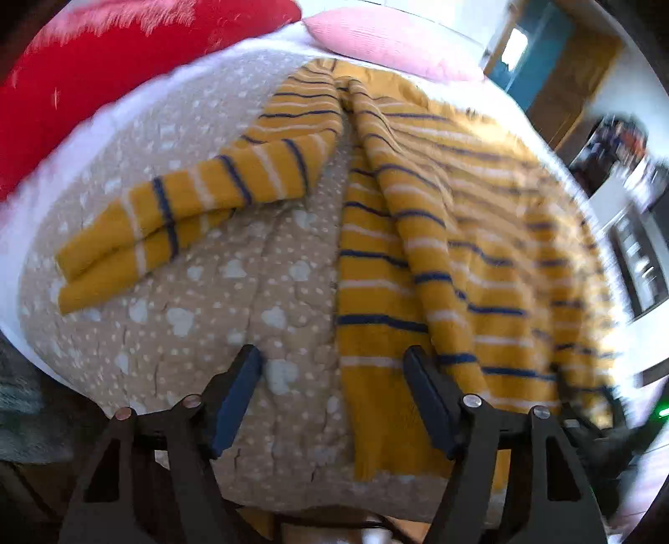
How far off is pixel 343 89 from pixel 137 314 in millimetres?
277

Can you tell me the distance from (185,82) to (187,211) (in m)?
0.312

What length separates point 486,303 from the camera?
0.143 metres

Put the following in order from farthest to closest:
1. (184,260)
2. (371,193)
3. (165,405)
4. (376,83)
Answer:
(376,83)
(371,193)
(184,260)
(165,405)

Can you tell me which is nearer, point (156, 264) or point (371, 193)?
point (156, 264)

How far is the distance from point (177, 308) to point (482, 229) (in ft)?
0.690

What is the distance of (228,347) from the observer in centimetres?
11.2

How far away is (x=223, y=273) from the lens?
12.8 centimetres

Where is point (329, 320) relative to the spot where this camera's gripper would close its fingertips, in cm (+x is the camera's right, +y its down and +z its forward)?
(-0.1, -1.4, 0.2)

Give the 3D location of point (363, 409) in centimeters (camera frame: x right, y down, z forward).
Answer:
(1.5, 6.0, 11.0)

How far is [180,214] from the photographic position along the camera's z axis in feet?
0.367

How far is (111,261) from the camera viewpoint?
9.7 cm

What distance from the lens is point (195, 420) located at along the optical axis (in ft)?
0.200

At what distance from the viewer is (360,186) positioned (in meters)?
0.174

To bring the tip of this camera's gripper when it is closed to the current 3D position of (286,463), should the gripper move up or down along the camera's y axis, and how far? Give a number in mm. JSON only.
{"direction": "down", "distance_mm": 49}

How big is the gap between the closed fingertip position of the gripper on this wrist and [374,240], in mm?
68

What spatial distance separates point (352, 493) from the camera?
10.2 centimetres

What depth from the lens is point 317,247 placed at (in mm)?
152

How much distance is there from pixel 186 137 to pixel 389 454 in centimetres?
27.6

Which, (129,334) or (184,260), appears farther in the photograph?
(184,260)

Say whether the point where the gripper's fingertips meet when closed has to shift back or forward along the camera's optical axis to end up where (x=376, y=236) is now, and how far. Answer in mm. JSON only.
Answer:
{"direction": "forward", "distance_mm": 23}

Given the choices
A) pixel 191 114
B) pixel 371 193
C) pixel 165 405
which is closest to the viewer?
pixel 165 405

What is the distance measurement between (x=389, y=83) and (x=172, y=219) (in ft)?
1.219

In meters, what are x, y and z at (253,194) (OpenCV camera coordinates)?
(-0.042, -0.046, 0.128)

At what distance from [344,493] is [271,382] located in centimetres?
7.3

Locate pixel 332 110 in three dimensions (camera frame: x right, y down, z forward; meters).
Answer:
(0.001, -0.147, 0.187)

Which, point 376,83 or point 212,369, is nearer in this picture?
point 212,369
